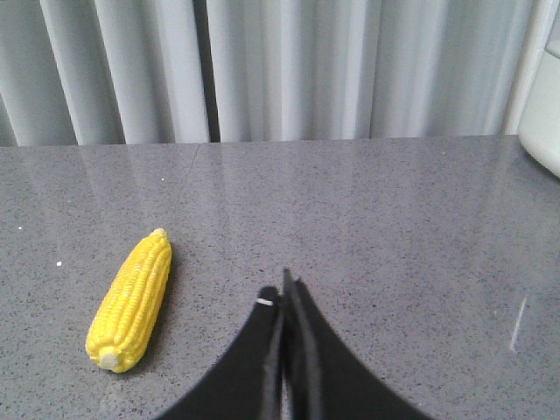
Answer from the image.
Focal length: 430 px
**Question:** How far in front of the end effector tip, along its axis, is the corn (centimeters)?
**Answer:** approximately 19.7 cm

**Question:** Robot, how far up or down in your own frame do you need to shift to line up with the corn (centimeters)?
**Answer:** down: 14.8 cm

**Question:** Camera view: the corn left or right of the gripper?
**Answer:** left

